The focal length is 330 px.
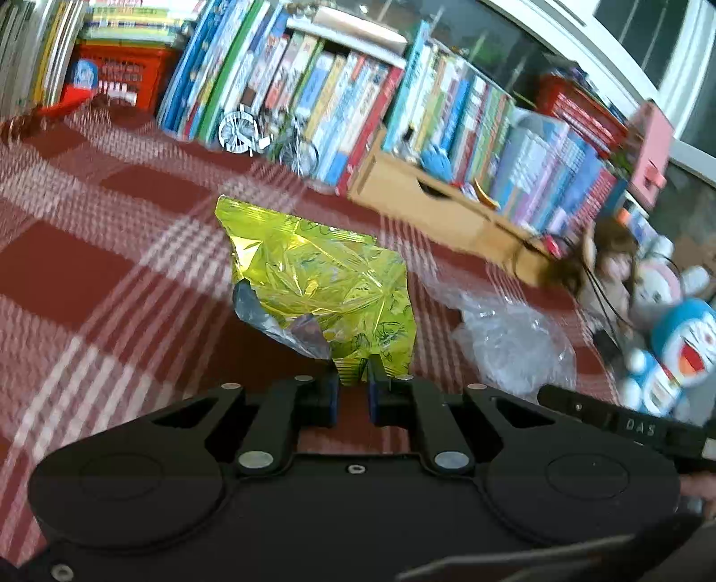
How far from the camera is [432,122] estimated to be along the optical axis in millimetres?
535

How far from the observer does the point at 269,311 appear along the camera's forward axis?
0.136 meters

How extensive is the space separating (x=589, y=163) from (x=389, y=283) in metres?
0.640

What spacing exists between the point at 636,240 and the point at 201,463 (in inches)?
28.34

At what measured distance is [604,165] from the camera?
53.2 centimetres

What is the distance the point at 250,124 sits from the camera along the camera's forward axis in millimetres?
478

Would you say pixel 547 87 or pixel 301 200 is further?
pixel 547 87

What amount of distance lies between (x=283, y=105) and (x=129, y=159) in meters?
0.273

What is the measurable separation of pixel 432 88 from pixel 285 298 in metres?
0.523

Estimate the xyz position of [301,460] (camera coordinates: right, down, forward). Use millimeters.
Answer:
(-11, 37, 61)

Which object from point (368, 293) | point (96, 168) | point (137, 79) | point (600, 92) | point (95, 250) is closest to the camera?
point (368, 293)

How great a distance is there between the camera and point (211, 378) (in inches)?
7.00

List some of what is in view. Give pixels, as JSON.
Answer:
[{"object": "crumpled yellow-green foil snack wrapper", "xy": [322, 287]}]

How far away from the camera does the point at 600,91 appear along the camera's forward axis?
0.453 m

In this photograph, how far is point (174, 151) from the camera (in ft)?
1.244

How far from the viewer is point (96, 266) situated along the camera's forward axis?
0.620ft

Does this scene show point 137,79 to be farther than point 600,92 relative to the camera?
No

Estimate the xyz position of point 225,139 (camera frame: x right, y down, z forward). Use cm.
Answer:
(-20.5, -22.4, 46.6)
